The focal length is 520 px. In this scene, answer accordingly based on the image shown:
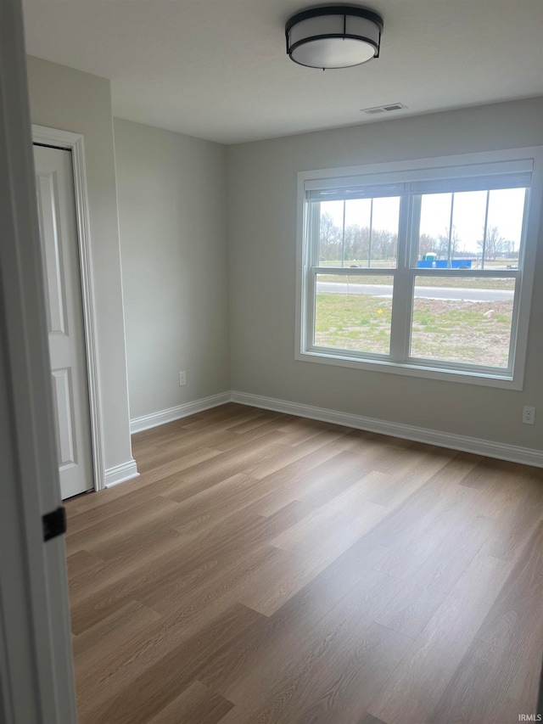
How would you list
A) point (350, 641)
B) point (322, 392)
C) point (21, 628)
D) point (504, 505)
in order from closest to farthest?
point (21, 628) < point (350, 641) < point (504, 505) < point (322, 392)

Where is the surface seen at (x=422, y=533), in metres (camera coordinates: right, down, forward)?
(0.82, 0.93, 2.83)

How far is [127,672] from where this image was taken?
189 centimetres

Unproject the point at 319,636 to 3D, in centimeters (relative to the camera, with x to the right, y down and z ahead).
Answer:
(19, 109, 207)

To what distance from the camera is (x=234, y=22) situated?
7.63 feet

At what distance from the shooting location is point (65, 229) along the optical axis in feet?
9.89

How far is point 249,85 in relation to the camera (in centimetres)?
316

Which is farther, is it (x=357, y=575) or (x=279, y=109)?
(x=279, y=109)

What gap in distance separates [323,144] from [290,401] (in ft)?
7.56

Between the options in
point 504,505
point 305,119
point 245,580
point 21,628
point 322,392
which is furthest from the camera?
point 322,392

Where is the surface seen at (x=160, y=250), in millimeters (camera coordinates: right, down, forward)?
(-947, -951, 4457)

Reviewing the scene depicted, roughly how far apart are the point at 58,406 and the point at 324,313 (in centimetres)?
249

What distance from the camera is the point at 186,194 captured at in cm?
463

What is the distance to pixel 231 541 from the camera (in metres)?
2.76

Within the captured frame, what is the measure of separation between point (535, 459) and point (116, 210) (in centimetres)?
333

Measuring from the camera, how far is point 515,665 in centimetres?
192

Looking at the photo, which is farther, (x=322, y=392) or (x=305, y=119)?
(x=322, y=392)

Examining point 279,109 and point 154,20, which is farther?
point 279,109

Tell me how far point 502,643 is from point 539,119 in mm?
3149

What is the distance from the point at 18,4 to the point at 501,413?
378 centimetres

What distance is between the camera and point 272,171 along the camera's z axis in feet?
15.5

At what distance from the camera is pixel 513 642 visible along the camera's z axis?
6.68 ft

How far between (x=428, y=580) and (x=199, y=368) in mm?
3116
